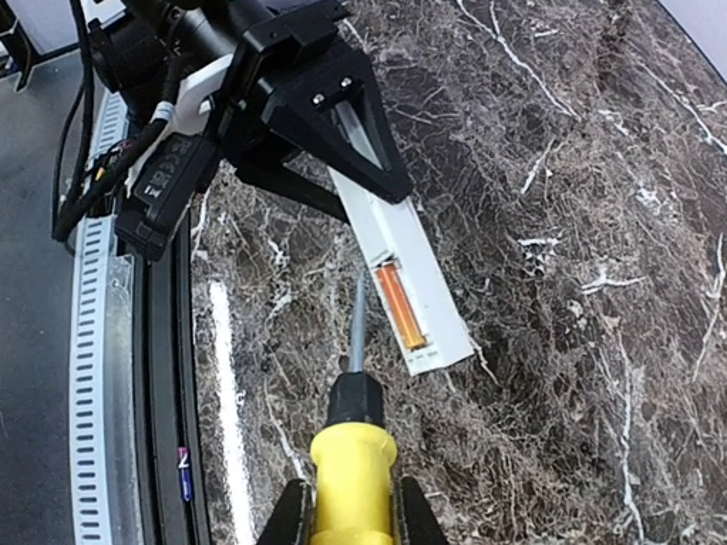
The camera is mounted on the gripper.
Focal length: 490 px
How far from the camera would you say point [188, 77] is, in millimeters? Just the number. 195
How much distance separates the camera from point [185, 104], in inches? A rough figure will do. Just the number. 8
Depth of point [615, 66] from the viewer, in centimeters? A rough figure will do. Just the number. 53
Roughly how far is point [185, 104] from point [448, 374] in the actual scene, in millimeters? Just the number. 281
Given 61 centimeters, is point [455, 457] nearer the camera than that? yes
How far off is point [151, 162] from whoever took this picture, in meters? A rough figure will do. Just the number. 0.18
